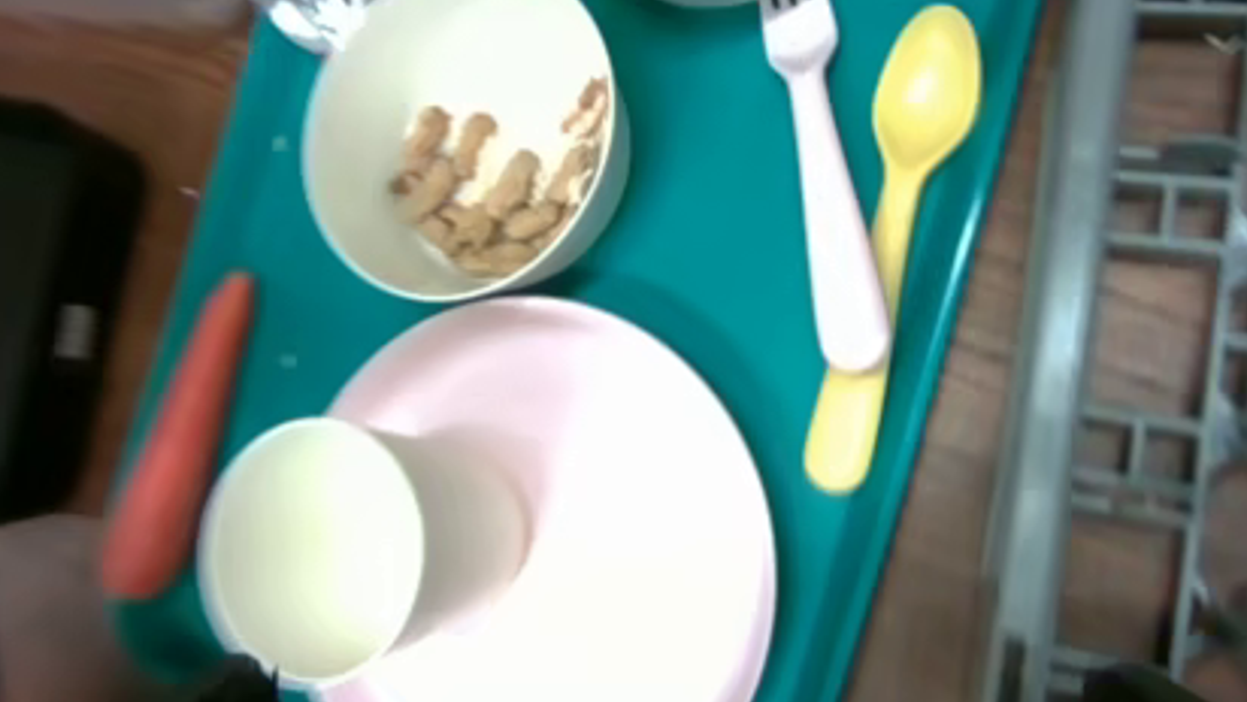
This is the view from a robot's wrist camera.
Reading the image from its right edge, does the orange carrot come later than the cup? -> yes
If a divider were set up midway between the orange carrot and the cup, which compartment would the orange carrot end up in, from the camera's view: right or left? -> left
